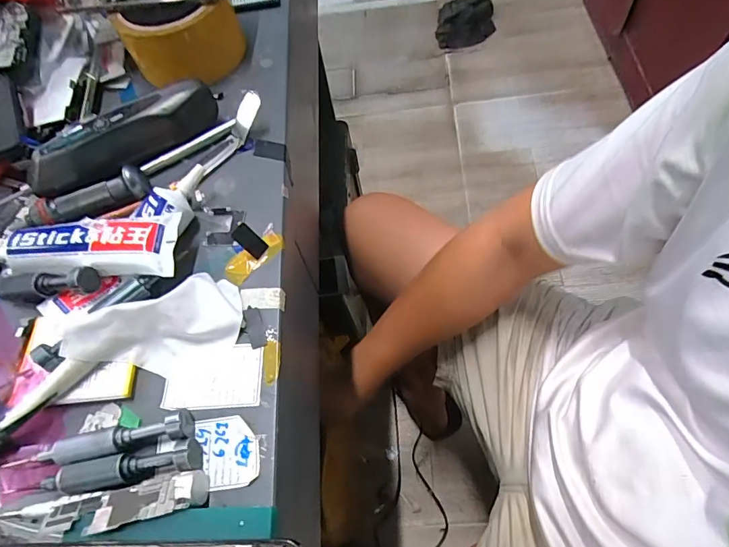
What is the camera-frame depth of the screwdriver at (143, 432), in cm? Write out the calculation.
Edge pixels: (82, 437), (190, 412)
Actual span parallel to the image plane ≈ 6.2 cm
Span in the image = √((190 - 82)² + (437 - 412)²) = 111 px
Focal length ≈ 430 px
Distance from the camera = focal length × actual span / span in the image = 430 × 6.2 / 111 = 24.0 cm
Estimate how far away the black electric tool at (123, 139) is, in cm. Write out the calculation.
Edge pixels: (28, 183), (214, 97)
Actual span parallel to the image plane ≈ 15.1 cm
Span in the image = √((214 - 28)² + (183 - 97)²) = 205 px
Distance from the camera = focal length × actual span / span in the image = 430 × 15.1 / 205 = 31.7 cm
